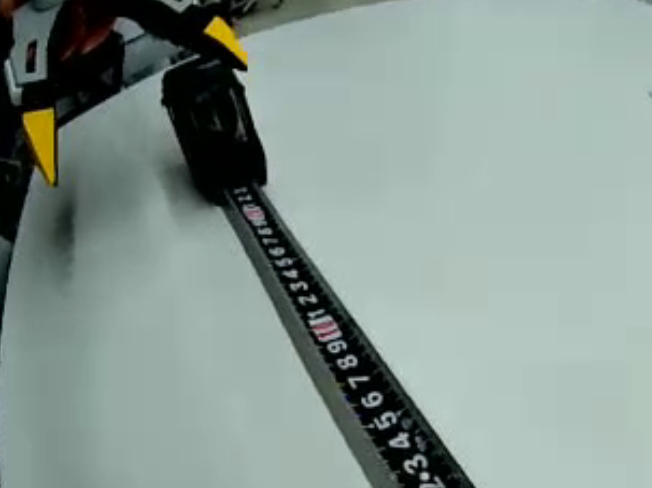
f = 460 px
- farthest of the spot at pixel <186, 407> and the spot at pixel <252, 235>: the spot at pixel <252, 235>
- depth reading for the spot at pixel <246, 267>: 24.6 cm
- nearer the camera, the spot at pixel <336, 102> or the spot at pixel <216, 304>: the spot at pixel <216, 304>
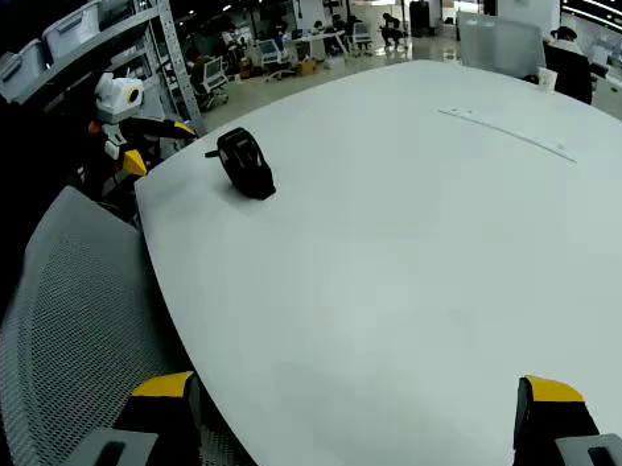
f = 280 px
- farthest of the spot at pixel <398, 210> and the spot at pixel <383, 399>: the spot at pixel <398, 210>
- depth reading for the spot at pixel <530, 240>: 22.6 cm
- nearer the camera, the spot at pixel <551, 242> or the spot at pixel <305, 458>: the spot at pixel <305, 458>
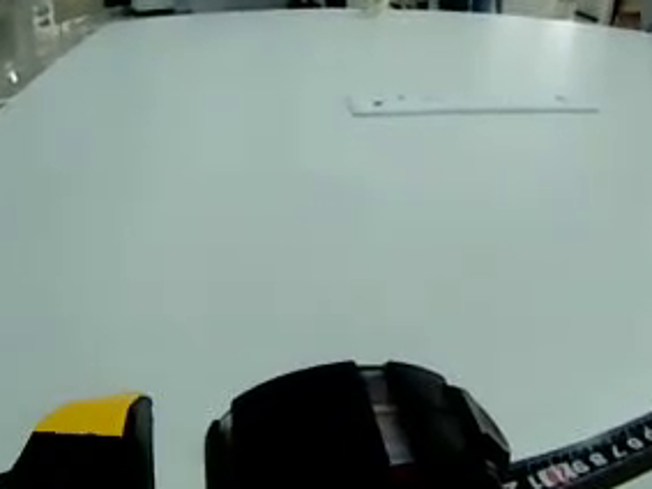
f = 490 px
- farthest of the spot at pixel <65, 199> and the spot at pixel <222, 381>: the spot at pixel <65, 199>
- depth reading for the spot at pixel <595, 169>: 39.5 cm
- nearer the camera, the spot at pixel <625, 298> or the spot at pixel <579, 116>: the spot at pixel <625, 298>
